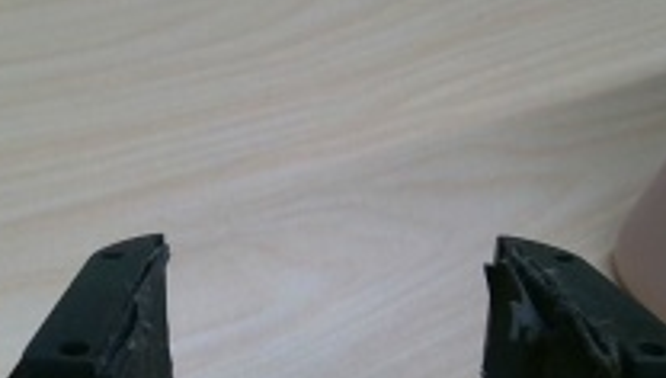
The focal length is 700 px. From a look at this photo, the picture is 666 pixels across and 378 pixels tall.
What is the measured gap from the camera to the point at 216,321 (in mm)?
202

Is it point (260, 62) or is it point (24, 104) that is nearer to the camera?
point (24, 104)

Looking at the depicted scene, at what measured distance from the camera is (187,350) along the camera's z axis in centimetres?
19.4

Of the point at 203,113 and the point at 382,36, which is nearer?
the point at 203,113

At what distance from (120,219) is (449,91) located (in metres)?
0.141

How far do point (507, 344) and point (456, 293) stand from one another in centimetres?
12.5

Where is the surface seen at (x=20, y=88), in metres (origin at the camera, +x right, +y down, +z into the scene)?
(-0.117, -0.038, 0.254)

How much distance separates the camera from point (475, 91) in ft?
0.952

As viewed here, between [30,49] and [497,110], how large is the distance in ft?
0.609

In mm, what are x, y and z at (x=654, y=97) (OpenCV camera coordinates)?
(133, -37, 306)

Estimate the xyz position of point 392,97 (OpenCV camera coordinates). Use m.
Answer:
(0.022, -0.035, 0.281)

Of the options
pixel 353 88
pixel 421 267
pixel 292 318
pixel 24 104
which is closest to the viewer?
pixel 292 318

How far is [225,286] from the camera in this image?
0.689ft

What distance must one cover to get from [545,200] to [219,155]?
0.385ft

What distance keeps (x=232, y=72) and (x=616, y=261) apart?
0.155 meters

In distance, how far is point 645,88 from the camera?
1.014ft

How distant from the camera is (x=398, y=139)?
0.265 m

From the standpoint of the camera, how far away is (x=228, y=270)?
0.214m

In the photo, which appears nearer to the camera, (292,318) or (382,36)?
(292,318)

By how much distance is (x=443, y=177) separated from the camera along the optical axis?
10.05 inches

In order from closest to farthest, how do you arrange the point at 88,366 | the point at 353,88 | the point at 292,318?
the point at 88,366, the point at 292,318, the point at 353,88

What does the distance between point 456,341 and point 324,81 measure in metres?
0.120

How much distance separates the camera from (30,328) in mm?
190
